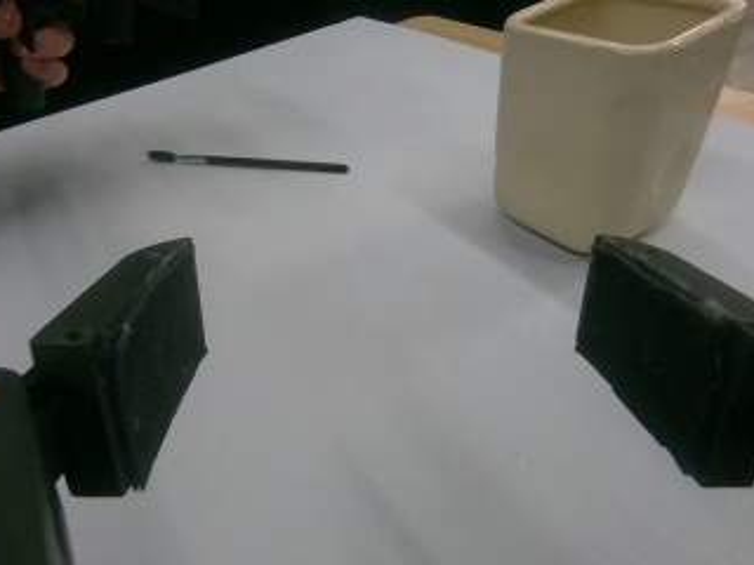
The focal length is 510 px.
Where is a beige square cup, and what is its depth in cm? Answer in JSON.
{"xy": [613, 64], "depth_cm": 20.1}
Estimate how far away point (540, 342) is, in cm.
23.0
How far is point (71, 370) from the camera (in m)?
0.067
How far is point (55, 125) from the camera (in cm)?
49.7
